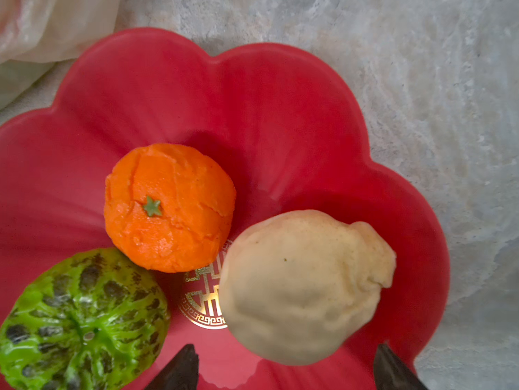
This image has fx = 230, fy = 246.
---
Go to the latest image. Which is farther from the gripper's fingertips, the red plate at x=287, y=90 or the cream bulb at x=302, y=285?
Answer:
the red plate
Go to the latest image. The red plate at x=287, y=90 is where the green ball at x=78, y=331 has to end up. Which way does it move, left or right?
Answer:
right
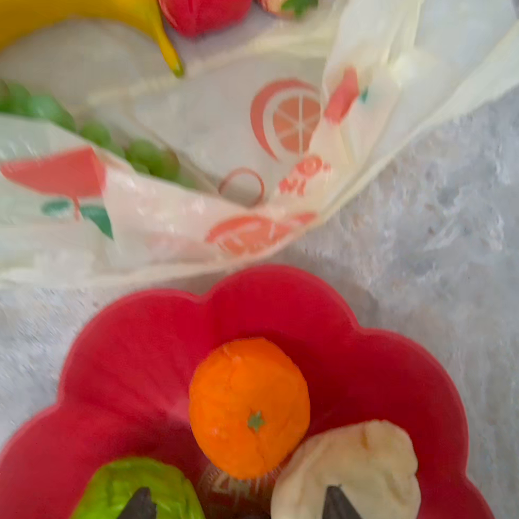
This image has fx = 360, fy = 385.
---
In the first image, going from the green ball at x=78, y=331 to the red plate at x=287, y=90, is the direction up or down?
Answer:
up
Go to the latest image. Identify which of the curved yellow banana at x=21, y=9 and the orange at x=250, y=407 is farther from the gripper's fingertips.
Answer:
the curved yellow banana
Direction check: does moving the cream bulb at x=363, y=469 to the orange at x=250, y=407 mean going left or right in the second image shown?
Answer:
left
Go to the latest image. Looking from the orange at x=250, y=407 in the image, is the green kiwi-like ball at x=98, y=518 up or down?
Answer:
down
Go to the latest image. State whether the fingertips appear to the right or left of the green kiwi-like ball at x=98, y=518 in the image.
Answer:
right
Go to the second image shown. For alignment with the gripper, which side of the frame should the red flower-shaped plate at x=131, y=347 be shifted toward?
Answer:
right
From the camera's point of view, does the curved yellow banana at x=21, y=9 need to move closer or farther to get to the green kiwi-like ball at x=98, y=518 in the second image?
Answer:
closer
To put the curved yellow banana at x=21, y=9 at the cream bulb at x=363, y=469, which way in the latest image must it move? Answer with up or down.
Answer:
down
